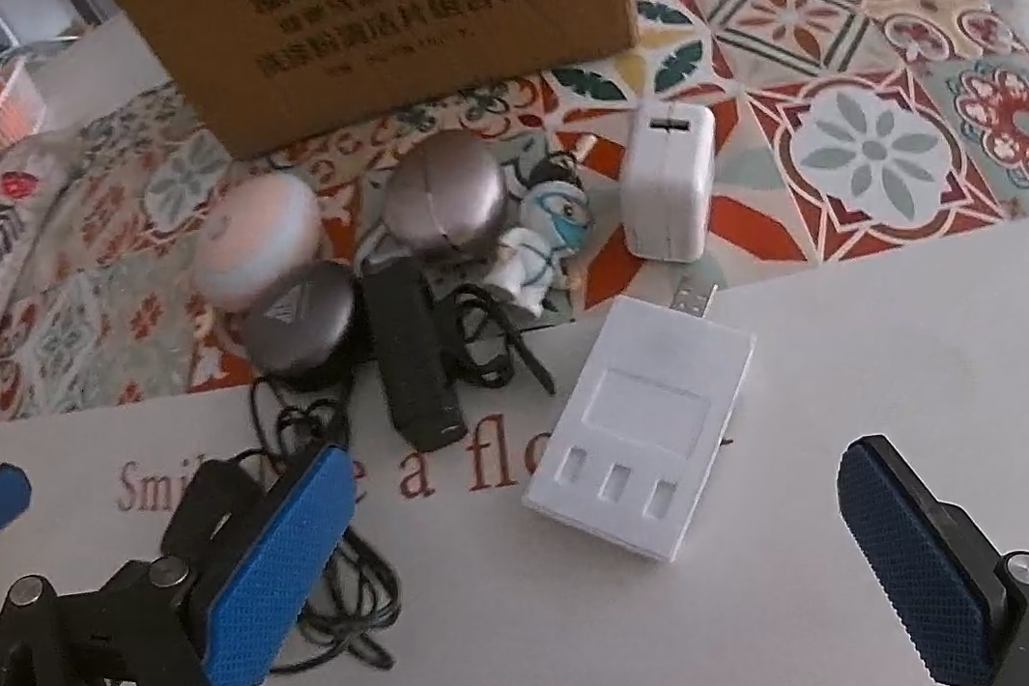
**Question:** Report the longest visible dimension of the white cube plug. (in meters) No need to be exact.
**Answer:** 0.06 m

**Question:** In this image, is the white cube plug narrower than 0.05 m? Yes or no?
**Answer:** yes

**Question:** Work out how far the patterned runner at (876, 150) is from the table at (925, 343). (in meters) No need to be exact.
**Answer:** 0.09 m

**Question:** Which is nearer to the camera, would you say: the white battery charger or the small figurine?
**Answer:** the white battery charger

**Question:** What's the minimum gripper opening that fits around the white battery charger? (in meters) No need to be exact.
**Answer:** 0.05 m

